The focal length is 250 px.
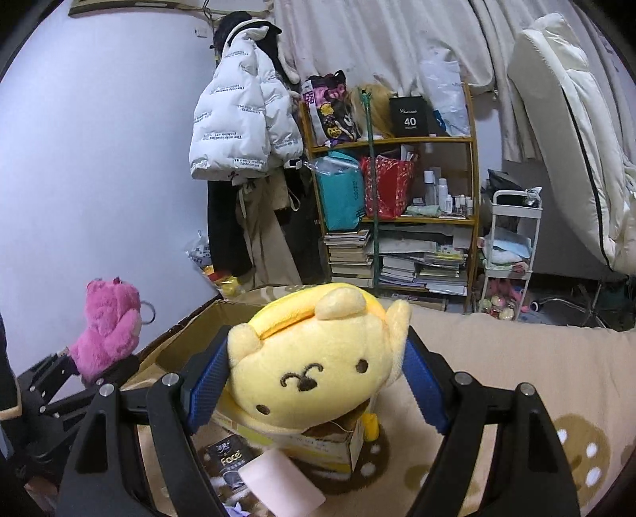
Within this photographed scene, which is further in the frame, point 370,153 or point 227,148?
point 370,153

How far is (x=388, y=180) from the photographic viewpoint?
35.36 inches

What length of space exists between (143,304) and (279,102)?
43.29 inches

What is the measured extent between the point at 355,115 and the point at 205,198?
33.88 inches

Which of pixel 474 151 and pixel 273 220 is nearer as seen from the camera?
pixel 474 151

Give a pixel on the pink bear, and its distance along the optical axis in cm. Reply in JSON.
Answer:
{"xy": [111, 326], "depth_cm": 13.2}

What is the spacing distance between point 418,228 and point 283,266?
652mm

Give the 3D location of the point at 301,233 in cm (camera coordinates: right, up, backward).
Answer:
(-7.9, 15.2, -121.0)

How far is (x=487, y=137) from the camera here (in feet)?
2.718

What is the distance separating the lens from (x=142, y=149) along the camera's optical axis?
856mm

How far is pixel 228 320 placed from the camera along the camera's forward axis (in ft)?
1.167

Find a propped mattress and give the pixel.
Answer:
(572, 139)

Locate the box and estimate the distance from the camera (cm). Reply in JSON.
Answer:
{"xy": [190, 342], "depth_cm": 29.5}

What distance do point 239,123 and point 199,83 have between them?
743mm

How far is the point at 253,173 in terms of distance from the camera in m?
0.952

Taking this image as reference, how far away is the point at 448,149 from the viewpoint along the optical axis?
943 millimetres

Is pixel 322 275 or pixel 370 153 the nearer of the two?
pixel 370 153

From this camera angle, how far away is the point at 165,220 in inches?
40.51

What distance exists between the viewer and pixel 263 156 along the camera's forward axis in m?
0.800

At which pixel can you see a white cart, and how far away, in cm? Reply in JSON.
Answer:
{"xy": [512, 246], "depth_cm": 69.4}

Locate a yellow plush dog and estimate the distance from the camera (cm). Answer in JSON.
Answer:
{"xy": [318, 366], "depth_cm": 8.6}

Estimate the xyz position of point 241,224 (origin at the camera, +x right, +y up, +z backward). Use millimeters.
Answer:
(-342, 177, -1061)

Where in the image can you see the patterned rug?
(536,366)
